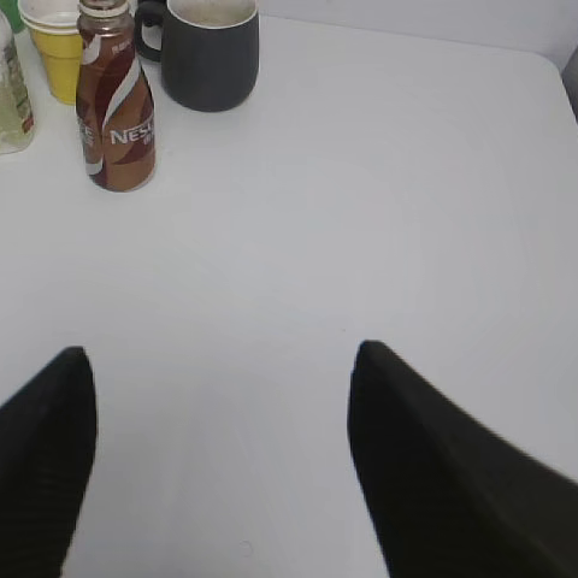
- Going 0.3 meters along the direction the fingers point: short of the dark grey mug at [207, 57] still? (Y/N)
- Y
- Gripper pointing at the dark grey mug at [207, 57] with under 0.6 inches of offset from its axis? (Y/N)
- N
